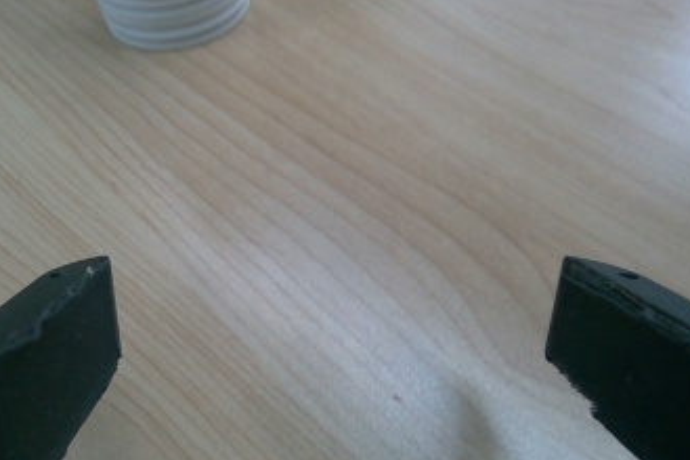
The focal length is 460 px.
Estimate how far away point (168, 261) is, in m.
0.152
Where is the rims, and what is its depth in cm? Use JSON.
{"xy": [173, 17], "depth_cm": 19.9}
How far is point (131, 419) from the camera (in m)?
0.126
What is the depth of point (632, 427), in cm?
7.4
